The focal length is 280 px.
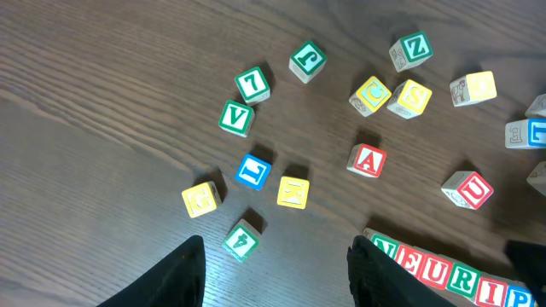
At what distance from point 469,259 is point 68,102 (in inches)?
20.02

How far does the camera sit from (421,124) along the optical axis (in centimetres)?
32.8

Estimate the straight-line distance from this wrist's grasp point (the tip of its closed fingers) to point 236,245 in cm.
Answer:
20.8

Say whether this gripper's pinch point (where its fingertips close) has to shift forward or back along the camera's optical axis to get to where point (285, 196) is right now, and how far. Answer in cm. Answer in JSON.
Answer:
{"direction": "forward", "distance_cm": 19.8}

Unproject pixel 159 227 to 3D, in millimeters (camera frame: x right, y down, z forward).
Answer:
(-135, 85, 321)

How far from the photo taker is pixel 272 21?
335mm

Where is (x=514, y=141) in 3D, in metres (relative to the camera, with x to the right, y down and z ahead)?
(0.274, -0.015, 0.314)

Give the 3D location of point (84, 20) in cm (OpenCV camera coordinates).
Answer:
(-23.2, -16.3, 33.5)

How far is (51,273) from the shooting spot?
31.8 cm

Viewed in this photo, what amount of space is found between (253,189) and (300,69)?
0.476 feet

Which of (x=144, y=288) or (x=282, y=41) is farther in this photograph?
(x=282, y=41)

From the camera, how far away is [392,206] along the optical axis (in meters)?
0.322

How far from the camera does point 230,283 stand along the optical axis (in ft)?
1.041

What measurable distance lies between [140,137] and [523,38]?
1.564ft

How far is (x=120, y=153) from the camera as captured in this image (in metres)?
0.326

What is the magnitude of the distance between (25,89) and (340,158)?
1.269 ft

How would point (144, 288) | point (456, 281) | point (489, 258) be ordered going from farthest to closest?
point (489, 258)
point (456, 281)
point (144, 288)

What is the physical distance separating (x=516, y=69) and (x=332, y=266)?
1.063ft

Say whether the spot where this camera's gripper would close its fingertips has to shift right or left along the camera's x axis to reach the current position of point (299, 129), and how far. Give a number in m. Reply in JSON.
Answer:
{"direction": "right", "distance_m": 0.030}

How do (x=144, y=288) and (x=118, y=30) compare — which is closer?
(x=144, y=288)

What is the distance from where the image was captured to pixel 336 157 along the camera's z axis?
325mm

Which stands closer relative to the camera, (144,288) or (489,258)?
(144,288)

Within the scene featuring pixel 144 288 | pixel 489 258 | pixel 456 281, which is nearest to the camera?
pixel 144 288

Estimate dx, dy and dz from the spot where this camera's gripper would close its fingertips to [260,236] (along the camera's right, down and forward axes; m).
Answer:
(-0.015, 0.061, 0.222)

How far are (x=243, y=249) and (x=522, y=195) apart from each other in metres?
0.330

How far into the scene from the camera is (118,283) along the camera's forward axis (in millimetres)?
317

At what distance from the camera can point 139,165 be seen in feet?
1.066
